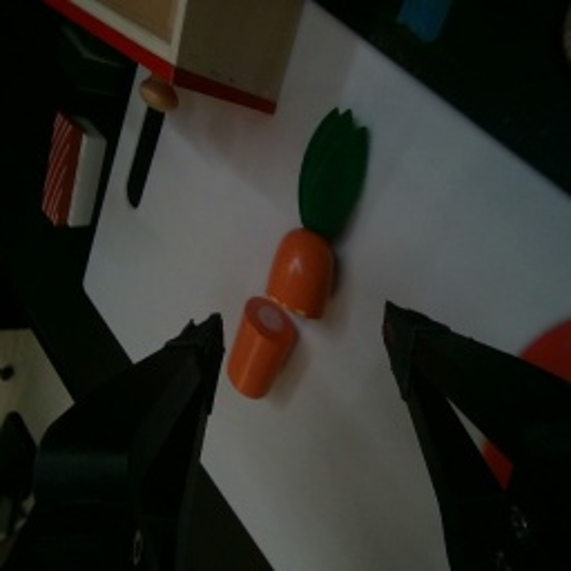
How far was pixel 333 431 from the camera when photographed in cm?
23.1

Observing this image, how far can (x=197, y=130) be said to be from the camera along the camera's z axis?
0.271 m

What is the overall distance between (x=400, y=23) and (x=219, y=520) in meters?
0.298

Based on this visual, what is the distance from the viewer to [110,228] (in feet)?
1.092

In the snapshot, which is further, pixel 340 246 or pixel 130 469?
pixel 340 246

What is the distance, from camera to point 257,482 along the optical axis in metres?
0.265

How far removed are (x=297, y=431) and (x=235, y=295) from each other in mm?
87

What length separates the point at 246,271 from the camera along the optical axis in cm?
25.7

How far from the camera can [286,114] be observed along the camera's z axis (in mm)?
232

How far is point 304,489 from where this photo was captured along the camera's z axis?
245 mm

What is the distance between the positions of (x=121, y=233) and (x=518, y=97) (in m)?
0.311

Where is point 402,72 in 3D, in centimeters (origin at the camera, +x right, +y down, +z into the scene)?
(6.5, -8.9, 19.5)

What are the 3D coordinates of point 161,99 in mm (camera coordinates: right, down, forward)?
(-77, -85, 214)

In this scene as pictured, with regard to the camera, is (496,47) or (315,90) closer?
(496,47)

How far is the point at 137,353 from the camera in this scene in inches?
12.80

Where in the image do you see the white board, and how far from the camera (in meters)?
[424,248], 0.195 meters

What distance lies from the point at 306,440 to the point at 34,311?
367mm

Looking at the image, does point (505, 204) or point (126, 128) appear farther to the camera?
point (126, 128)
